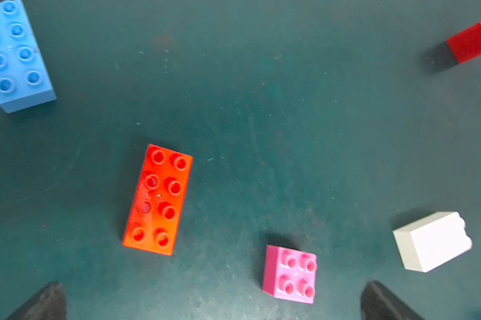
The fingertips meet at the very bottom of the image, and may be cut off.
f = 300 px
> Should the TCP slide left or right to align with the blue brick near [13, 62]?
Confirmed: left.
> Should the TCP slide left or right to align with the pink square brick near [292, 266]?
Confirmed: right.
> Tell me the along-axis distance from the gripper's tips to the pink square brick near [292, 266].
Approx. 86 mm.
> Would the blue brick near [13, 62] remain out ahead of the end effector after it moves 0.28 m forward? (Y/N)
N
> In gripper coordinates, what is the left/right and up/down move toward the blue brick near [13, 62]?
To center the blue brick near [13, 62] on the tool axis, the gripper moves 127 mm to the left and 42 mm up.
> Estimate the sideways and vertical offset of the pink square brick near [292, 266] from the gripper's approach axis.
It's 55 mm to the right and 82 mm down.
